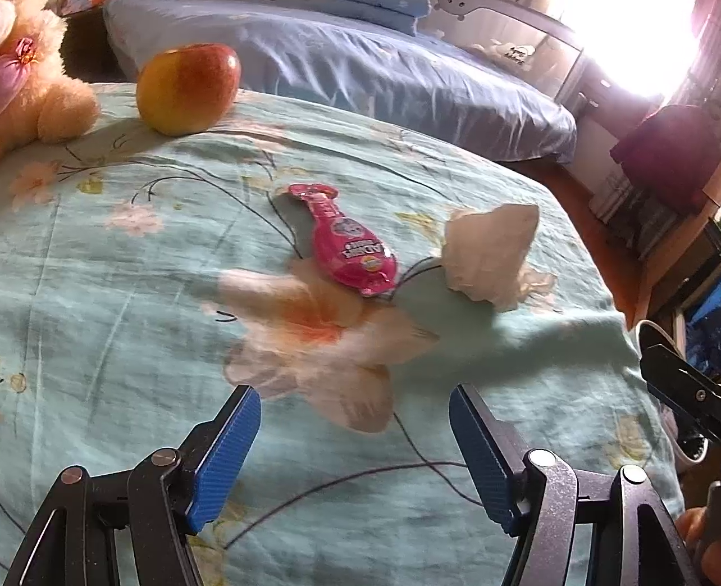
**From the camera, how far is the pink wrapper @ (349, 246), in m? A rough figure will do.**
0.19 metres or so.

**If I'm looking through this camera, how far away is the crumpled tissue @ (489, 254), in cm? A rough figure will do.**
About 19 centimetres from the camera.

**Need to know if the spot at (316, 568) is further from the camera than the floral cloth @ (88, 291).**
no

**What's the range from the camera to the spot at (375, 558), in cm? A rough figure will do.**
Close to 10 centimetres.

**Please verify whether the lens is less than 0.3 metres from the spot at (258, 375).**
yes

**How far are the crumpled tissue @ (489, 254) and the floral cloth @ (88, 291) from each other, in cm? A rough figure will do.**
Roughly 22 centimetres in a straight line.

